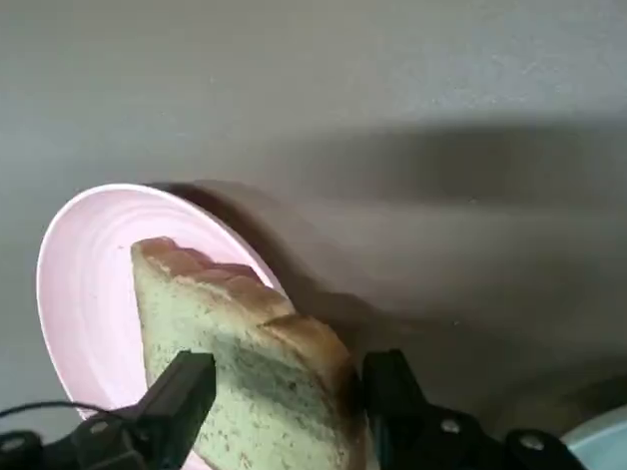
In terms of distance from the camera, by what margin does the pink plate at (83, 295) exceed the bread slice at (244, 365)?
86 mm

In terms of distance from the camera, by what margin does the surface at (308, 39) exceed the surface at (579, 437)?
29 mm

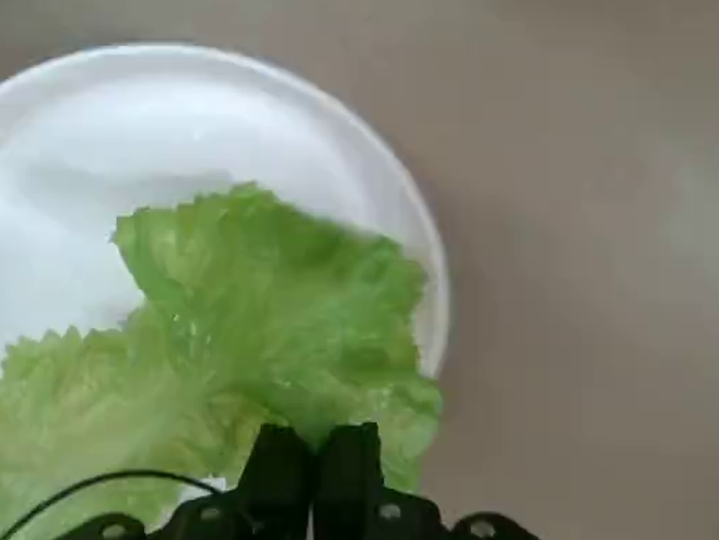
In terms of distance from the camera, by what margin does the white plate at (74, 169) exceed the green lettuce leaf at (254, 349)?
23 mm

